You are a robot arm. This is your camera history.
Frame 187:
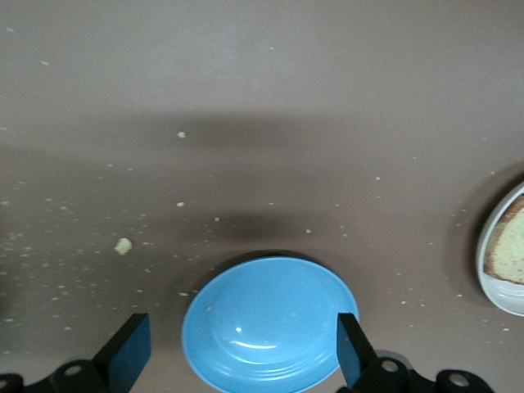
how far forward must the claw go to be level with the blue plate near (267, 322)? Only counting the approach direction, the blue plate near (267, 322) is forward of the fingertip plane by 7.9 inches.
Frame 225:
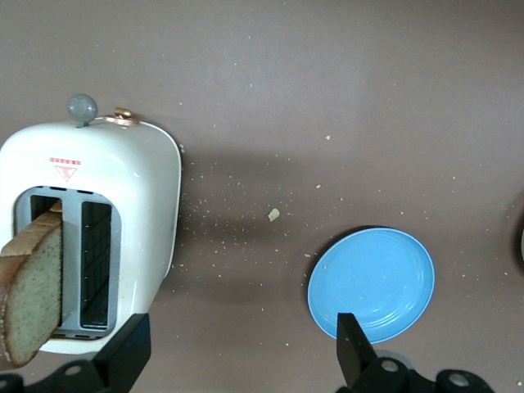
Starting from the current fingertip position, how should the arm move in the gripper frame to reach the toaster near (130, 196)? Measured from the fingertips in the gripper frame, the toaster near (130, 196) lies 4.2 inches to the left, 2.2 inches up and 4.5 inches forward.
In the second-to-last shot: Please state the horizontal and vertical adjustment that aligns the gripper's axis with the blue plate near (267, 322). Aiming the tool tip at the blue plate near (267, 322) without moving forward requires 0.5 inches to the right and 3.9 inches down.
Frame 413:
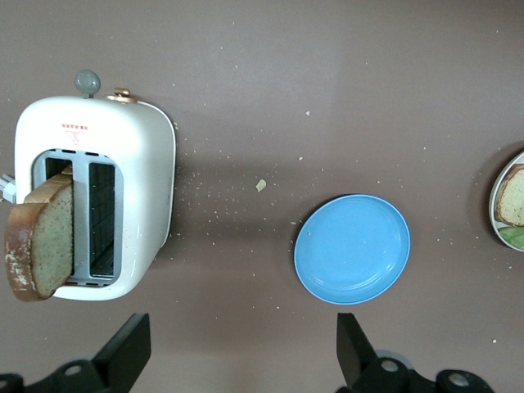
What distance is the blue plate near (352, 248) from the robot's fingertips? Measured from the fingertips, the blue plate near (352, 248) is 16.2 inches away.
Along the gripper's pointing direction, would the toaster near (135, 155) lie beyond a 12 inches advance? No.
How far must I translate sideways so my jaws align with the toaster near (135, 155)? The off-center distance of the toaster near (135, 155) from the gripper centerline is 4.8 inches to the left.
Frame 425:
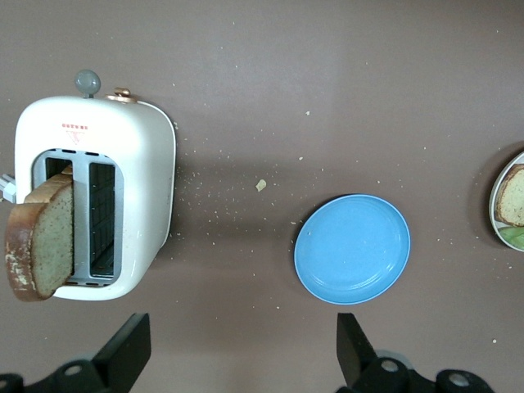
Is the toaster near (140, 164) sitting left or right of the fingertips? In this image, the toaster near (140, 164) sits on the gripper's left.
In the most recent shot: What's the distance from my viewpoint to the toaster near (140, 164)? The photo places the toaster near (140, 164) at a depth of 12.8 inches.
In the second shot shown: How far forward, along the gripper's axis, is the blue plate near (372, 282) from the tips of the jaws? Along where the gripper points, the separation between its tips and the blue plate near (372, 282) is 12.8 inches.
